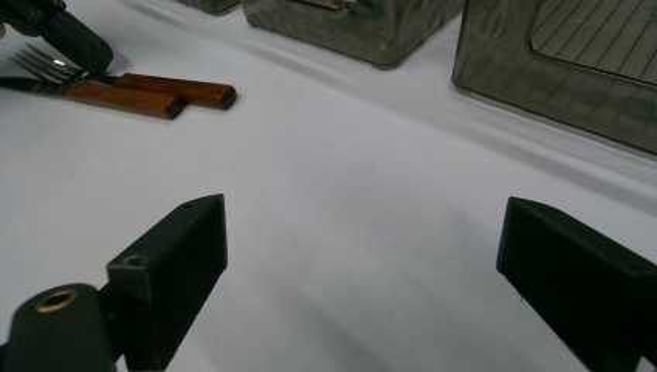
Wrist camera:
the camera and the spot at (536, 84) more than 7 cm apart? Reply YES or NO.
YES

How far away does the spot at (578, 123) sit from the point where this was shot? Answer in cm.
~15.8 cm

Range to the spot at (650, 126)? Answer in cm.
~14.0 cm

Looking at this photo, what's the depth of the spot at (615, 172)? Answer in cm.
~14.5 cm

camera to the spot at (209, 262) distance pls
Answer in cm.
~7.6 cm

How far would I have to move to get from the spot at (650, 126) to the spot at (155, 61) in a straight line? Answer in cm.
~31.4 cm

